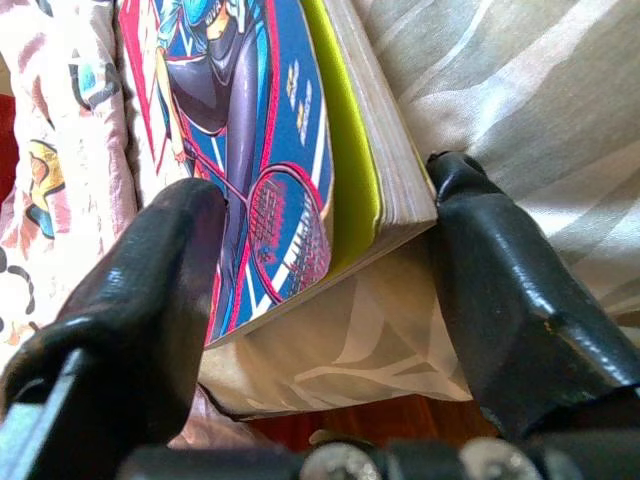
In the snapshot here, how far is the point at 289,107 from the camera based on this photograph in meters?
0.088

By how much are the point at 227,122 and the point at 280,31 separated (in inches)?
1.45

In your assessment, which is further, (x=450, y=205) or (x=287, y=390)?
(x=287, y=390)

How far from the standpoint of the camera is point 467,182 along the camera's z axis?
0.254 feet

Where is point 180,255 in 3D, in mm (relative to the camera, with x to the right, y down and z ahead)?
(-22, 3, 64)

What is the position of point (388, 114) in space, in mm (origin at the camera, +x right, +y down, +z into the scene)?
(15, -24, 79)

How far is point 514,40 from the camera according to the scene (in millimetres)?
77

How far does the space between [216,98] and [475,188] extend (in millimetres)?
86

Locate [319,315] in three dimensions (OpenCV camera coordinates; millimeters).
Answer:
(1, 26, 130)

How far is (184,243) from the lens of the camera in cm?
6.6

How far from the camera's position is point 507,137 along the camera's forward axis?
83 mm

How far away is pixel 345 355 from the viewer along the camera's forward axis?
0.134 meters

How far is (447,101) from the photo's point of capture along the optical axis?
9.1 cm

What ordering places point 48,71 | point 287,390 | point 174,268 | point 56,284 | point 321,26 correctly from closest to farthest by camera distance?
1. point 174,268
2. point 321,26
3. point 287,390
4. point 48,71
5. point 56,284

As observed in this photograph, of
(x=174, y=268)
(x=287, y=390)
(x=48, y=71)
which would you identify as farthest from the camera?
(x=48, y=71)

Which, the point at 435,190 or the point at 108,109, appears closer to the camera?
the point at 435,190

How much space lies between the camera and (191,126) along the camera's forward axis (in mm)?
148

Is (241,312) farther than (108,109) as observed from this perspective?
No

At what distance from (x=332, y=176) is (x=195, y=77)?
90 millimetres

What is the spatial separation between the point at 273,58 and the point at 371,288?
63 millimetres

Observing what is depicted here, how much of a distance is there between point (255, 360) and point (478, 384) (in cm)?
12.9

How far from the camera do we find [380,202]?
0.233 ft

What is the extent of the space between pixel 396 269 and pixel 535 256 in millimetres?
43
